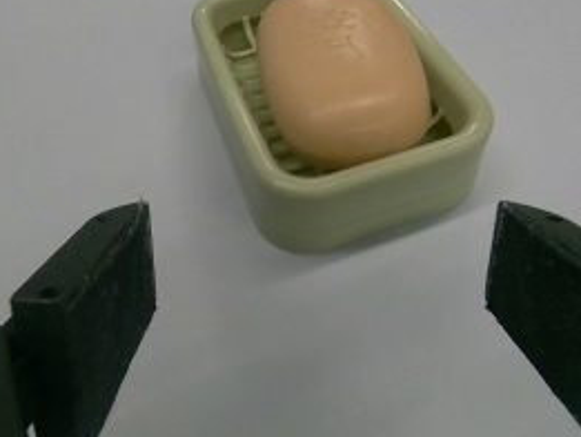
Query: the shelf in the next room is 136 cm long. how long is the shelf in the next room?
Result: the shelf in the next room is 136 cm long.
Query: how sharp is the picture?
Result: a bit soft and grainy
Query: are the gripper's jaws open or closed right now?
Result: open
Query: What's the depth of the point at (101, 340) in this frame? Answer in cm.
Result: 7.5 cm
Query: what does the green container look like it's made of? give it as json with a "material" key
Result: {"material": "plastic"}
Query: quick check: the dish at (355, 206) or the point at (464, 52) closer to cam?
Result: The dish at (355, 206)
Query: Guess how far the point at (562, 382) is from the lens. Answer in cm.
Result: 8.4 cm
